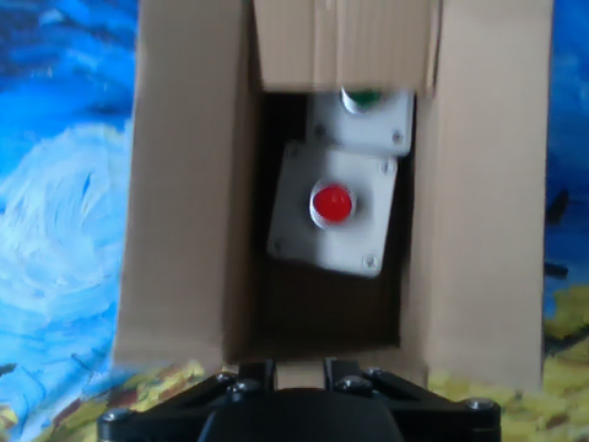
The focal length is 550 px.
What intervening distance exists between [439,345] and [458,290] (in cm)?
3.0

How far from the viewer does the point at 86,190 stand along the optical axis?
447 millimetres

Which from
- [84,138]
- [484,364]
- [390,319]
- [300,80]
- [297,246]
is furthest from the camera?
[84,138]

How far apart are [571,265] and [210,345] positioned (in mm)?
288

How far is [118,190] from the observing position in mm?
446

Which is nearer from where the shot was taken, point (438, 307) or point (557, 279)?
point (438, 307)

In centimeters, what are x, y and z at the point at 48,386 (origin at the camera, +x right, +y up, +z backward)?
(-19.2, -12.9, -44.2)

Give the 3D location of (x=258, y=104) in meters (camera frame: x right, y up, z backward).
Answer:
(-0.022, 0.072, -0.342)

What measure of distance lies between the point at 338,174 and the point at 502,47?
12.0cm

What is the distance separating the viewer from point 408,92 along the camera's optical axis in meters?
0.356

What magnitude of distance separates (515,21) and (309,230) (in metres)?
0.163

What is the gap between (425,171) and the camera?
0.325 m

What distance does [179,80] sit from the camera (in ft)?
0.947

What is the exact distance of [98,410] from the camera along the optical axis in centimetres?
43.7

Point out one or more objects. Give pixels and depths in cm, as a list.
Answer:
- red button (331,205): 33.4 cm

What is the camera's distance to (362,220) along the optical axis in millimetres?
345

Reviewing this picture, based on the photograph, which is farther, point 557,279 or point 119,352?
point 557,279

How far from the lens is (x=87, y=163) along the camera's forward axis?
0.448 metres
